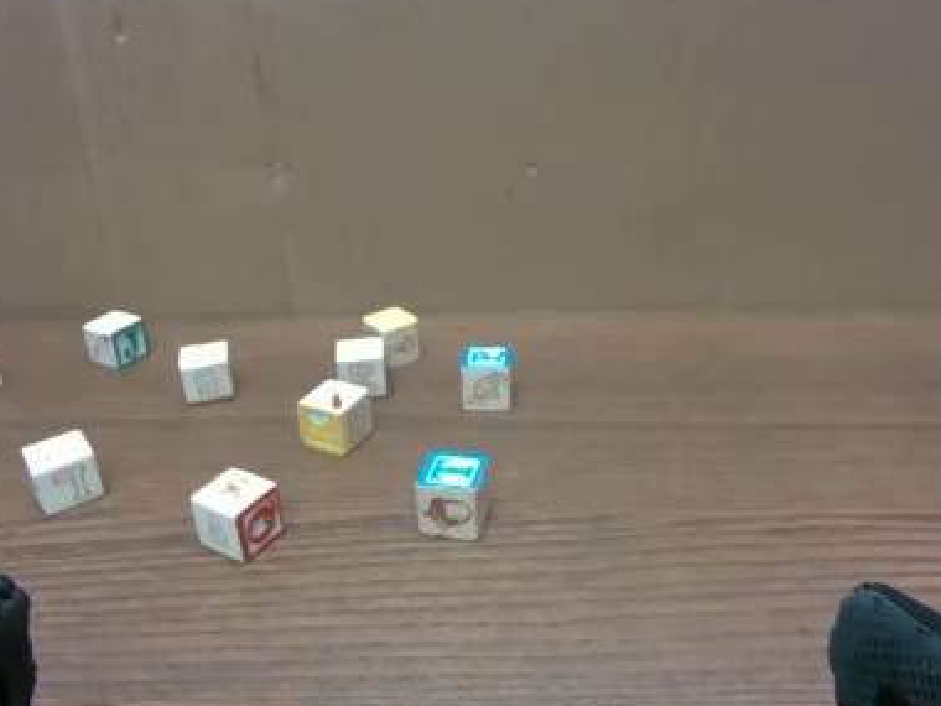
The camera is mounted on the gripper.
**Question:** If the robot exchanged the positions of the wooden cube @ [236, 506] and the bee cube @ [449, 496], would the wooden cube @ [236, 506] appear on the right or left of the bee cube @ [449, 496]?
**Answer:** Right.

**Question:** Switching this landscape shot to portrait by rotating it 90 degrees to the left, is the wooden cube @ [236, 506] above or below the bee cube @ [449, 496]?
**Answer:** Below.

